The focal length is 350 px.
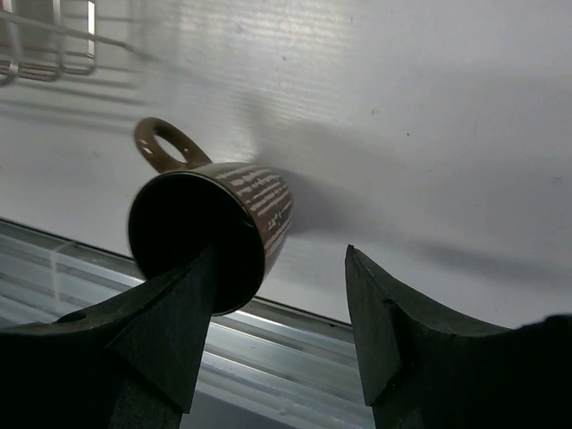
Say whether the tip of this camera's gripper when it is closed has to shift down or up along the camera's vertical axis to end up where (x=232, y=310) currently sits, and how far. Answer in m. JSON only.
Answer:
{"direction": "down", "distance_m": 0.024}

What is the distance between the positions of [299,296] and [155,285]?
6.07 inches

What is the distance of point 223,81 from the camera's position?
0.218 m

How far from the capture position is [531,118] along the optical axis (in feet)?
0.582

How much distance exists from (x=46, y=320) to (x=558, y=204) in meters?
0.409

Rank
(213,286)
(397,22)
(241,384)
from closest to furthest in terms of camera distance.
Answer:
1. (213,286)
2. (397,22)
3. (241,384)

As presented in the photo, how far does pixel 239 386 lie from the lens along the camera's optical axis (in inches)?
11.01

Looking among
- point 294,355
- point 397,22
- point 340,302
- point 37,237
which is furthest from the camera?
point 37,237

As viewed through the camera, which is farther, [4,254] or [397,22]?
[4,254]

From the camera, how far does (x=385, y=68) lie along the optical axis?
7.49 inches

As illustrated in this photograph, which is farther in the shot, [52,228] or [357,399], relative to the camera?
[52,228]

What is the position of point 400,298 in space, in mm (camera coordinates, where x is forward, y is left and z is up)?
(91, -28, -22)

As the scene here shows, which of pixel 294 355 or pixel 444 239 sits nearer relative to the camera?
pixel 444 239

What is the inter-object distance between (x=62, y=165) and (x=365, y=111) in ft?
0.771

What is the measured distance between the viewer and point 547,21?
0.542 ft

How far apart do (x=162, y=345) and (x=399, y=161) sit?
160mm

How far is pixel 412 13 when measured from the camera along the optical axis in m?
0.180

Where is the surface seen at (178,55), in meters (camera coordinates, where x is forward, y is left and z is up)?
(0.222, 0.073, 0.100)

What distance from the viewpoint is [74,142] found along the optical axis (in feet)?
0.865

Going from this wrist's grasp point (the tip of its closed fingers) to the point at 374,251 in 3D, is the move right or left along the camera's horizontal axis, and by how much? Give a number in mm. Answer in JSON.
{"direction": "right", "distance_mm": 56}

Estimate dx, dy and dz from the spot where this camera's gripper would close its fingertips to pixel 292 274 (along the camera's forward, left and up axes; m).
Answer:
(0.092, -0.005, -0.024)

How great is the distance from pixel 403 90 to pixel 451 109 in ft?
0.090

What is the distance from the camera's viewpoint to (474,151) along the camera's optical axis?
0.189m

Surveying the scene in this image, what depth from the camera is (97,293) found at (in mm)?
298

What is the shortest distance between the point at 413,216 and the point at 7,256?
35.3cm

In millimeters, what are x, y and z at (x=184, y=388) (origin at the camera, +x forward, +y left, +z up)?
(107, 33, -54)

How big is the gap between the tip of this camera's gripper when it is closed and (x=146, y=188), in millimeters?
65
